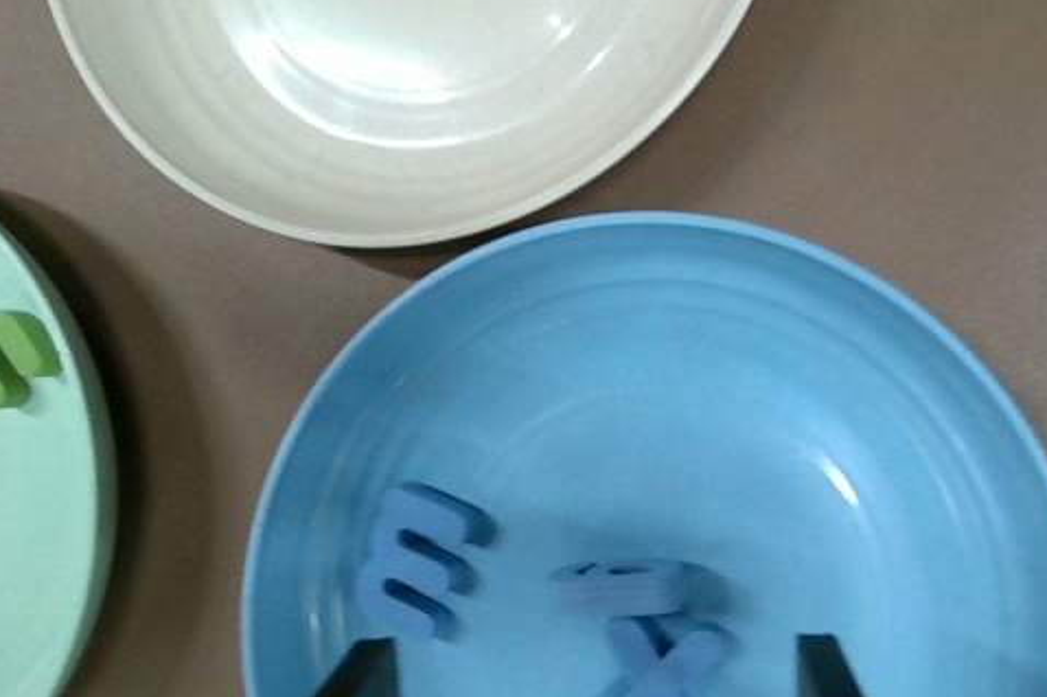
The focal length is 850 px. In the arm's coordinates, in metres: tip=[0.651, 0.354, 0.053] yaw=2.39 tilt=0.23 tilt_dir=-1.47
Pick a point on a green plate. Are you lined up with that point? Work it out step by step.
Green plate: at (16, 595)
Where the gripper would land: (636, 606)
Offset right in the picture ≈ -0.186 m
Offset up in the picture ≈ -0.005 m
Picture right, in the arm's axes = (cos(yaw), sin(yaw)) = (cos(2.39), sin(2.39)) = (-0.731, 0.683)
Picture up, in the arm's axes = (-sin(yaw), cos(yaw)) = (-0.683, -0.731)
Move = offset right · picture right + offset up · picture up = -0.186 · (-0.731, 0.683) + (-0.005) · (-0.683, -0.731) = (0.139, -0.123) m
New position = tip + move = (0.651, 0.354) + (0.139, -0.123) = (0.790, 0.231) m
Length of the move = √(0.139² + (-0.123)²) = 0.186 m
Lined up (within 0.02 m)? 0.186 ≥ 0.02, so no
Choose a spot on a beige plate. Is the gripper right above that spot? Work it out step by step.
Beige plate: at (419, 23)
Where the gripper would land: (636, 606)
Offset right in the picture ≈ -0.060 m
Offset up in the picture ≈ 0.153 m
Picture right, in the arm's axes = (cos(yaw), sin(yaw)) = (cos(2.39), sin(2.39)) = (-0.731, 0.683)
Picture up, in the arm's axes = (-sin(yaw), cos(yaw)) = (-0.683, -0.731)
Move = offset right · picture right + offset up · picture up = -0.060 · (-0.731, 0.683) + 0.153 · (-0.683, -0.731) = (-0.061, -0.153) m
New position = tip + move = (0.651, 0.354) + (-0.061, -0.153) = (0.590, 0.201) m
Length of the move = √((-0.061)² + (-0.153)²) = 0.165 m
Lined up (within 0.02 m)? 0.165 ≥ 0.02, so no
